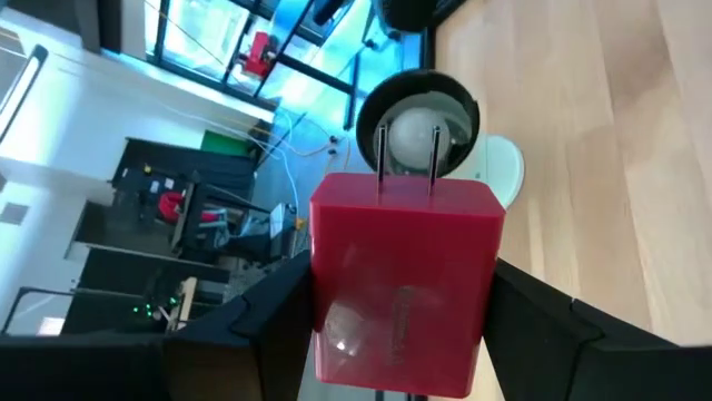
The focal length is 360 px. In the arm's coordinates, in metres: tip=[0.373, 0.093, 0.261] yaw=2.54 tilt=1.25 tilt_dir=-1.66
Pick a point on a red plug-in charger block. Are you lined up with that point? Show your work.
Red plug-in charger block: at (406, 243)
Going straight down, the gripper lands: right of the image
Gap right in the image ≈ 0.021 m (measured parallel to the ground, though from here the point appears left of the landing spot)
Gap up in the image ≈ -0.005 m
Image right, in the arm's axes = (cos(yaw), sin(yaw)) = (cos(2.54), sin(2.54)) = (-0.824, 0.566)
Image up, in the arm's axes = (-sin(yaw), cos(yaw)) = (-0.566, -0.824)
Move = gap right × image right + gap up × image up = 0.021 × (-0.824, 0.566) + (-0.005) × (-0.566, -0.824) = (-0.014, 0.016) m
Goal = tip + move = (0.373, 0.093) + (-0.014, 0.016) = (0.359, 0.109) m
Length of the move = √((-0.014)² + 0.016²) = 0.021 m
Lined up (within 0.02 m)? 0.021 ≥ 0.02, so no
